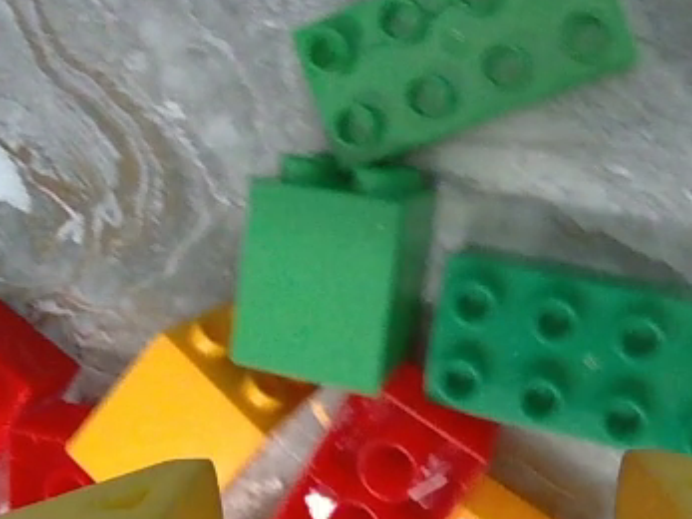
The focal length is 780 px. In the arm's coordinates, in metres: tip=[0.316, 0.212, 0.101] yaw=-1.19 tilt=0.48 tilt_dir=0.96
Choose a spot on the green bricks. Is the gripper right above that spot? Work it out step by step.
Green bricks: pixel (469, 34)
Where the gripper would land: (506, 359)
Gap right in the image ≈ -0.005 m
Gap up in the image ≈ 0.065 m
Image right, in the arm's axes = (cos(yaw), sin(yaw)) = (cos(-1.19), sin(-1.19)) = (0.372, -0.928)
Image up, in the arm's axes = (-sin(yaw), cos(yaw)) = (0.928, 0.372)
Move = gap right × image right + gap up × image up = -0.005 × (0.372, -0.928) + 0.065 × (0.928, 0.372) = (0.058, 0.029) m
New position = tip + move = (0.316, 0.212) + (0.058, 0.029) = (0.374, 0.241) m
Length of the move = √(0.058² + 0.029²) = 0.065 m
Lined up (within 0.02 m)? 0.065 ≥ 0.02, so no
